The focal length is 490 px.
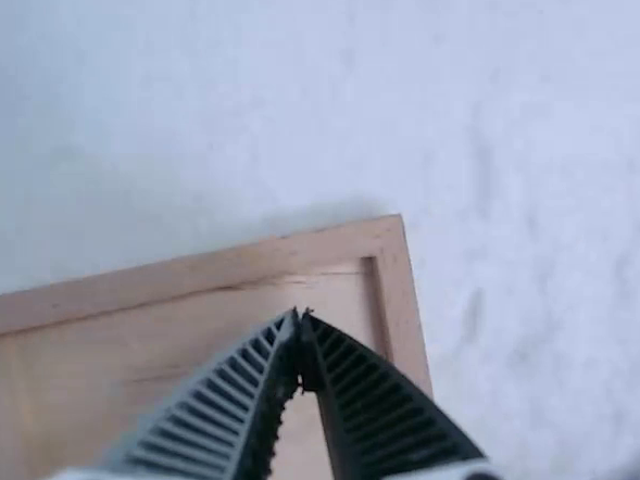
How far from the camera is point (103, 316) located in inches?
5.21

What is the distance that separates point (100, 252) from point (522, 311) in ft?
0.393

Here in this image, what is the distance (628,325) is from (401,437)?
0.332 feet

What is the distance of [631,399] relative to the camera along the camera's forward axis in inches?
5.86

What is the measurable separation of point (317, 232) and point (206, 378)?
0.175 ft

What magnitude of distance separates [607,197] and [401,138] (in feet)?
0.213

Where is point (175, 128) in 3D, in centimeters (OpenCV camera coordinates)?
(-3.9, -3.0, 13.3)

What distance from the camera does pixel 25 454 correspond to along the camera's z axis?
0.431 ft

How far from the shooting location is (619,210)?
0.480 feet

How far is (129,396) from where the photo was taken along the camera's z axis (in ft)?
0.437

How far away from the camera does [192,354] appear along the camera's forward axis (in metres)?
0.135

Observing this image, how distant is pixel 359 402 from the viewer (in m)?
0.094

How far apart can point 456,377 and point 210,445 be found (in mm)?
82

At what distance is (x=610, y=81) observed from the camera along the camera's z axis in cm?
14.4

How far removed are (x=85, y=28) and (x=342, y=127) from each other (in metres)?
0.072

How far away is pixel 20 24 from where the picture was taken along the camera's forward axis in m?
0.128

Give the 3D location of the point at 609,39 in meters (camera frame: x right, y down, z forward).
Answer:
(0.085, -0.059, 0.144)

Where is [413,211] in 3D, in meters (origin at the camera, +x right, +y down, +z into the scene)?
(0.027, -0.008, 0.140)
